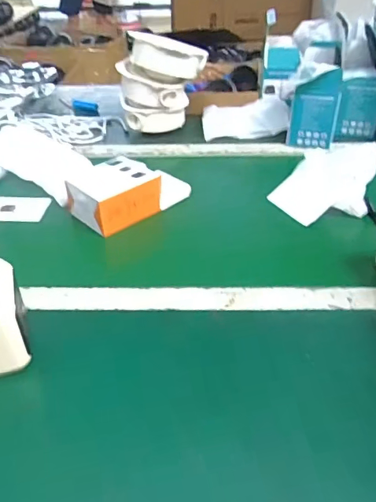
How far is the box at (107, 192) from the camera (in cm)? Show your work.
Edge pixels: (72, 215), (159, 172)
Physical span ~ 15.1 cm
Apparent span = sqrt((159 - 72)**2 + (215 - 172)**2) = 97 px
Focal length ~ 450 px
Depth = focal length * physical span / apparent span = 450 * 15.1 / 97 = 70.1 cm
